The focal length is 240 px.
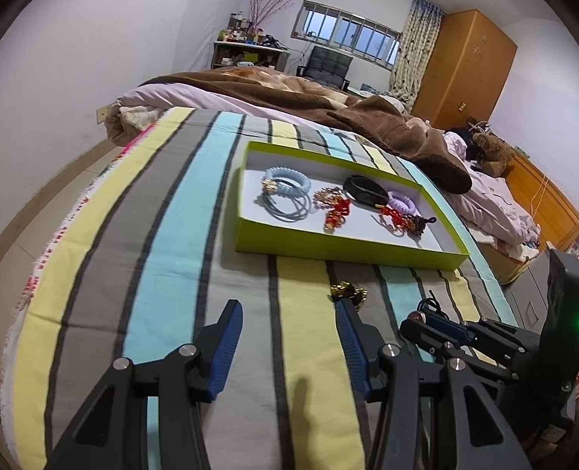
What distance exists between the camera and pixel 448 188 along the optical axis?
0.628 meters

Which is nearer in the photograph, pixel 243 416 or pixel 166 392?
pixel 166 392

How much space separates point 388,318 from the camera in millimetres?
178

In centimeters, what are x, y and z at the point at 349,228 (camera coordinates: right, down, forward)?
(6.4, -0.7, 24.6)

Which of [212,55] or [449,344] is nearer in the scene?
[449,344]

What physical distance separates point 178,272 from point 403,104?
2779 mm

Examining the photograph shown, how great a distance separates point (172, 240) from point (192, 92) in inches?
22.73

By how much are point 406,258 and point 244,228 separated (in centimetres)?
15.9

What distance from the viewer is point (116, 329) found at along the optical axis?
0.365 ft

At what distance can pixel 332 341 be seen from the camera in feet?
0.501

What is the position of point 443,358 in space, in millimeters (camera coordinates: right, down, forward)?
(109, 86, 122)

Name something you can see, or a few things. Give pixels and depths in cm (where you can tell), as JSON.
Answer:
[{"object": "lime-green tray", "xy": [340, 248], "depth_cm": 19.2}, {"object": "floor", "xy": [54, 216]}]

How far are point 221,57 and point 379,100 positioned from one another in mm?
2058

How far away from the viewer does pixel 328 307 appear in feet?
0.570

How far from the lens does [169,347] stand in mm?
118

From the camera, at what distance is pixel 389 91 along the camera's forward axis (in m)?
2.151

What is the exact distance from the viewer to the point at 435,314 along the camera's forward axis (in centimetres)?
16.3

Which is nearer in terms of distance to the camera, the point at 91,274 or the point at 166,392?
the point at 166,392
